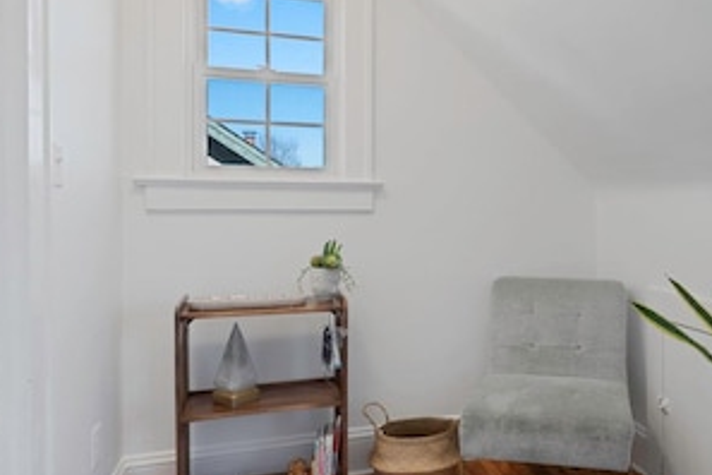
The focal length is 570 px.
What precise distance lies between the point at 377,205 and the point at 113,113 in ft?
3.27

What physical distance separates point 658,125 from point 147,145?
1900 millimetres

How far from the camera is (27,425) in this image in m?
1.54

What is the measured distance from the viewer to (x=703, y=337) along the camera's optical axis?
183 cm

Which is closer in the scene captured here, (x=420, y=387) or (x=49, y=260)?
(x=49, y=260)

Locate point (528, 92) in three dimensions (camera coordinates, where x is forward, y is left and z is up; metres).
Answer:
(2.26, -0.74, 0.62)

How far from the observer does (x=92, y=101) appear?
6.59 feet

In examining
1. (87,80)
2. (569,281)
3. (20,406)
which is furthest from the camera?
(569,281)

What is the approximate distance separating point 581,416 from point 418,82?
5.04 ft

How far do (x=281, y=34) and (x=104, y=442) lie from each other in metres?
1.66

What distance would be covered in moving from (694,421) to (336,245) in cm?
151

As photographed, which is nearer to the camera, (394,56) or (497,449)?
(497,449)

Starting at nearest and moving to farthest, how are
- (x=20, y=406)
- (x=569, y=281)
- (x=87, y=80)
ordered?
(x=20, y=406) < (x=87, y=80) < (x=569, y=281)

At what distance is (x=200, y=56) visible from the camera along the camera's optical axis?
98.6 inches

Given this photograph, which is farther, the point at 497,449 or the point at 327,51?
the point at 327,51

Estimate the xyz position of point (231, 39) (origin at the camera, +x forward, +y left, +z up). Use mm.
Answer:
(2537, 464, 829)

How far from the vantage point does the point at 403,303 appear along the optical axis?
2.52 m

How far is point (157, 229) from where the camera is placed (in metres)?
2.43

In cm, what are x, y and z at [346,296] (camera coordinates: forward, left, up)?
(249, 0, -24)

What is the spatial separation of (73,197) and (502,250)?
5.32 feet

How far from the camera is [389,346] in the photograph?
2523 mm

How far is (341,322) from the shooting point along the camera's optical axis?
2.17 meters

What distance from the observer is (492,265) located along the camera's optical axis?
256cm
